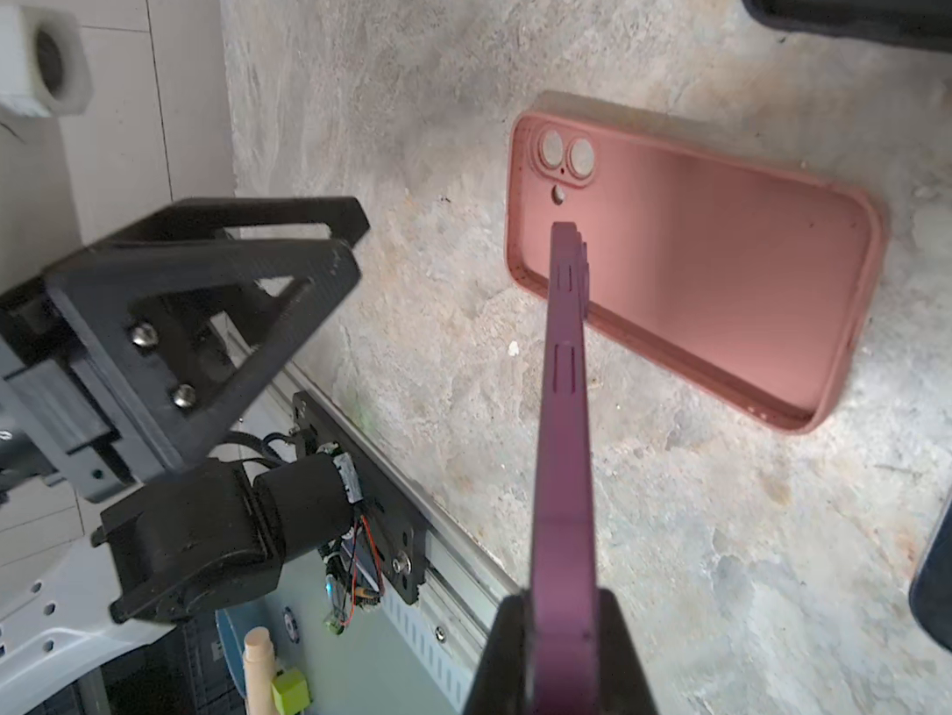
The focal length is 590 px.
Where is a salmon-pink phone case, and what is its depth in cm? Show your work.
Location: (734, 253)
Edges: (651, 359), (710, 153)
Apparent size = sqrt((710 - 651)^2 + (359 - 153)^2) = 214 px
True size ≈ 7.4 cm
Depth = focal length * true size / apparent size = 590 * 7.4 / 214 = 20.4 cm
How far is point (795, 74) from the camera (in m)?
0.174
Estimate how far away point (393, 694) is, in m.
0.481
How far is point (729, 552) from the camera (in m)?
0.220
